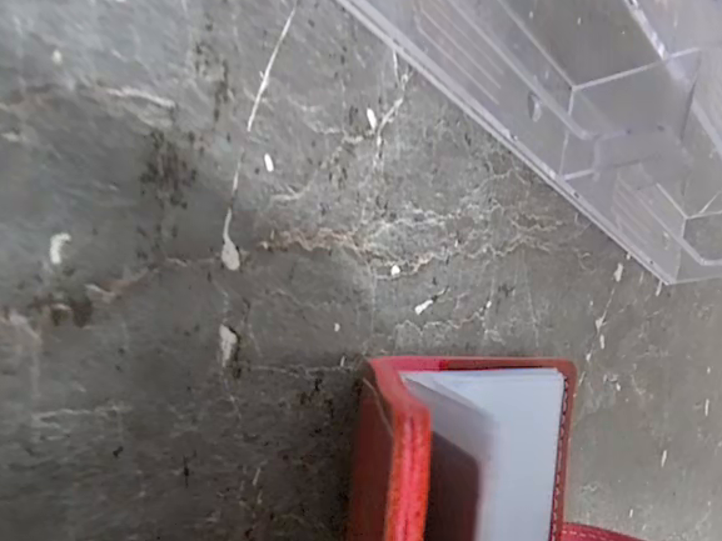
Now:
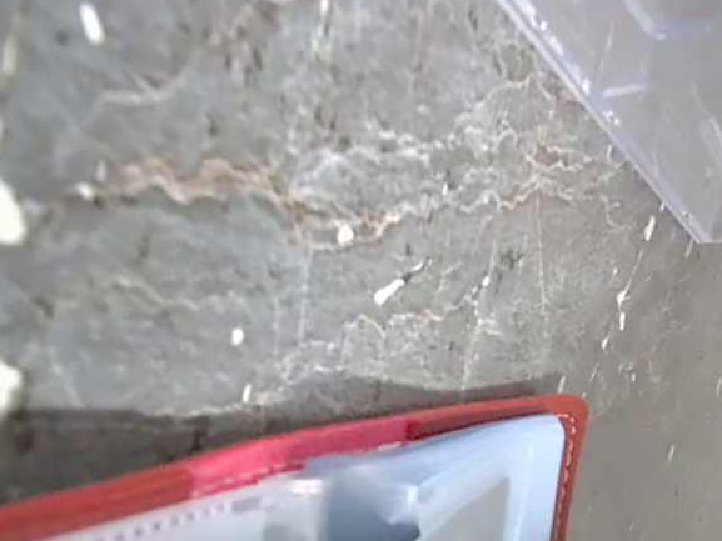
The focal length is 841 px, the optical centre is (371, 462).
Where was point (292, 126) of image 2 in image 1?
[363, 208]
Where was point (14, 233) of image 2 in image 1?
[235, 265]
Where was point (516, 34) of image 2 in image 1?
[498, 145]
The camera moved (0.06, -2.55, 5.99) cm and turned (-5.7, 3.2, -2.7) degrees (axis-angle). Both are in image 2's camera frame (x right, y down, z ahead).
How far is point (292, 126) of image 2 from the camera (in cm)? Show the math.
Match in image 1: (363, 208)
Lens distortion: small, but non-square pixels can throw off triangulation
Depth by eye ≈ 8.4 cm
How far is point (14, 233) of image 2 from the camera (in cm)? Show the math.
Match in image 1: (235, 265)
Lens distortion: small, but non-square pixels can throw off triangulation
Depth by eye ≈ 6.2 cm
